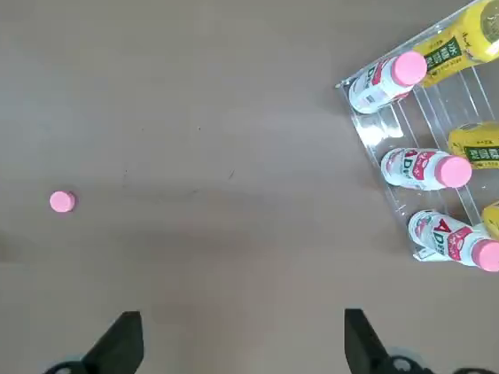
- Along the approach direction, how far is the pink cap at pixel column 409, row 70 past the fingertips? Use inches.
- 10.6 inches forward.
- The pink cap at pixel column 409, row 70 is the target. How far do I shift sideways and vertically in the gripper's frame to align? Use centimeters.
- Move the gripper 17.7 centimeters right and 16.8 centimeters up.
